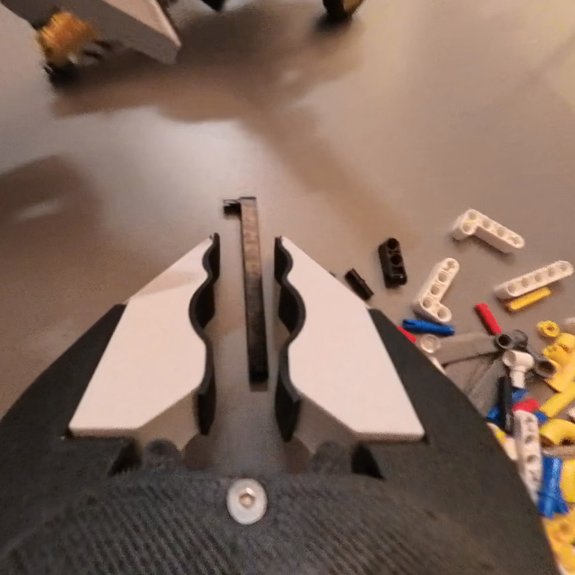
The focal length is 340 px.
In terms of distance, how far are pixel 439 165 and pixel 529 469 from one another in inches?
5.95

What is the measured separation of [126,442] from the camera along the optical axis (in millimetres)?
60

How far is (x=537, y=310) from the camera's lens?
185mm

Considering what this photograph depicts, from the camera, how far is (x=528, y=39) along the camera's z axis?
23.5 cm

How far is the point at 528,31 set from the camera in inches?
9.31

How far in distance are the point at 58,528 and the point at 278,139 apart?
18.2 centimetres

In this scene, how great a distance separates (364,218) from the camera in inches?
7.12

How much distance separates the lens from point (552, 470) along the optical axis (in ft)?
0.511

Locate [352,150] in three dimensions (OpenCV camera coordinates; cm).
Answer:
(3.4, -7.7, 19.0)

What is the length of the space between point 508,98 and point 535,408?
0.589ft

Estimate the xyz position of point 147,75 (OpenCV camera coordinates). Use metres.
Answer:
(-0.081, -0.122, 0.177)

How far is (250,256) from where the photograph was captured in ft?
0.533

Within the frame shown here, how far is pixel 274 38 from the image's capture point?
20.0cm

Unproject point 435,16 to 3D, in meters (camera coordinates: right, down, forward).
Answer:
(0.096, -0.181, 0.226)

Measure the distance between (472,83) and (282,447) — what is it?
9.37 inches

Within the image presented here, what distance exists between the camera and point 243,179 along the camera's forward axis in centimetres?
17.3
